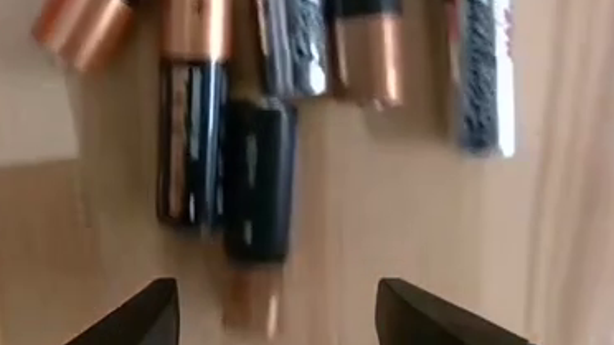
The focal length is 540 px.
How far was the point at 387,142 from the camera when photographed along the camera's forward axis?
12.2cm

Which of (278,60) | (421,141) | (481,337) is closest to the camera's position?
(481,337)

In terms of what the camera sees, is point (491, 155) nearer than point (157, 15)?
No

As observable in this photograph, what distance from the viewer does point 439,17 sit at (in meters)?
0.118

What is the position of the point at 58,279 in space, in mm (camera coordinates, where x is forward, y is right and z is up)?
(110, -54, -23)

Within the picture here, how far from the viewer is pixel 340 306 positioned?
0.419 feet

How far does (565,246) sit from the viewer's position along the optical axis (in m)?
0.138

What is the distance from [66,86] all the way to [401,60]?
0.216 ft

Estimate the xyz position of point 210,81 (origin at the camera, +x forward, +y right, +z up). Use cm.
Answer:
(10.0, -1.8, 1.7)

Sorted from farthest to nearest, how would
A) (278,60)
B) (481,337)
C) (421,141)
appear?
1. (421,141)
2. (278,60)
3. (481,337)

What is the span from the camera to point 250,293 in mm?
117

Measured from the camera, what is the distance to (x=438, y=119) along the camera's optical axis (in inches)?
4.85

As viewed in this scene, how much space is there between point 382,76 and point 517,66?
37 mm

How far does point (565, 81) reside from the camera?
12.8 centimetres

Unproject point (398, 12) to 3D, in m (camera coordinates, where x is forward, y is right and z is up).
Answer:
(0.105, 0.017, 0.030)

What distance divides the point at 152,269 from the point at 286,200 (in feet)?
0.113

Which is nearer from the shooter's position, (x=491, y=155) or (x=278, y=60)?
(x=278, y=60)

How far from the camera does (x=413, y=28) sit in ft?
0.385

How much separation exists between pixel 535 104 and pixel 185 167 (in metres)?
0.079

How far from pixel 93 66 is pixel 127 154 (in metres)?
0.019

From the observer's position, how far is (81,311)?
0.113 metres
